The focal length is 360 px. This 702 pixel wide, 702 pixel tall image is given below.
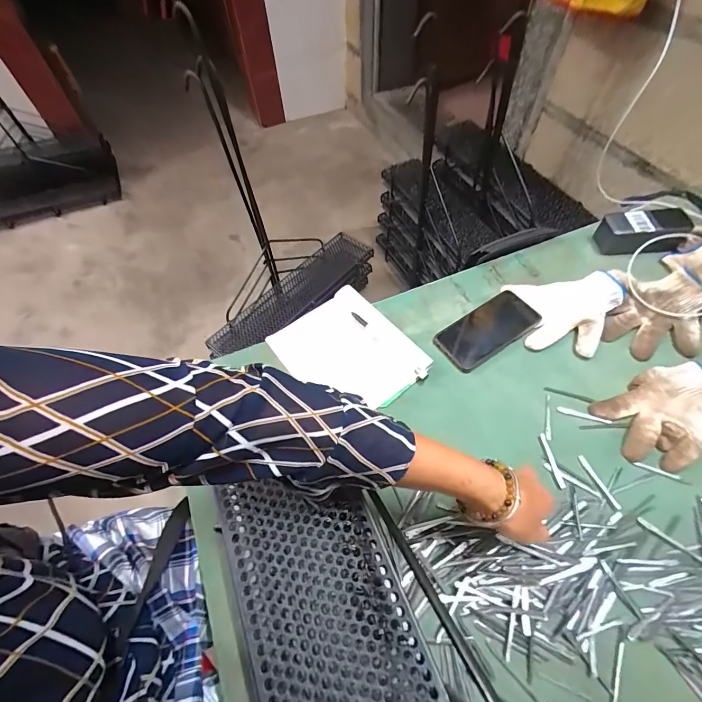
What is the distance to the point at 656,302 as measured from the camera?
1.910 ft

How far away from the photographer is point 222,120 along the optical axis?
79.0cm

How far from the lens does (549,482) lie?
44.8cm

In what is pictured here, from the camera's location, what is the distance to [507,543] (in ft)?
1.349

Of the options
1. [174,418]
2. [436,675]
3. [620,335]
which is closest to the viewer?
[174,418]

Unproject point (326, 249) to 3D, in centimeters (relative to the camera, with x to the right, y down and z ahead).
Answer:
(-8.6, -36.4, 129.7)

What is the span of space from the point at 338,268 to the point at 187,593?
1026mm

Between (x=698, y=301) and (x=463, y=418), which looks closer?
(x=463, y=418)

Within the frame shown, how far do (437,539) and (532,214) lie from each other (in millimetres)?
925

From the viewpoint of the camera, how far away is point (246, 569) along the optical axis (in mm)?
347

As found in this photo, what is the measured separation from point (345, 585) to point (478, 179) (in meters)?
1.134

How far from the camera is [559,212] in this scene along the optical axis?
3.259ft

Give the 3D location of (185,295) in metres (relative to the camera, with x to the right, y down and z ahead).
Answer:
(-0.670, -0.224, 1.474)

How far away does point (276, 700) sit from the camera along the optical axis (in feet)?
0.972

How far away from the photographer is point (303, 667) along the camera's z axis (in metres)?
0.308

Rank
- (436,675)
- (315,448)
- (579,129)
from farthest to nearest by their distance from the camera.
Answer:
(579,129), (436,675), (315,448)

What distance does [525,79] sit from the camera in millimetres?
1049

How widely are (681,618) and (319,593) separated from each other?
14.66 inches

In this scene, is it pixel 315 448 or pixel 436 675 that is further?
pixel 436 675

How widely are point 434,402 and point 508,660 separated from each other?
0.926 ft

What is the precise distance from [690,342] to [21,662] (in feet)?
2.557

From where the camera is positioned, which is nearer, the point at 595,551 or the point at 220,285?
the point at 595,551

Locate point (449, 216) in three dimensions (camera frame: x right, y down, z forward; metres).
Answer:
(0.295, -0.401, 1.086)
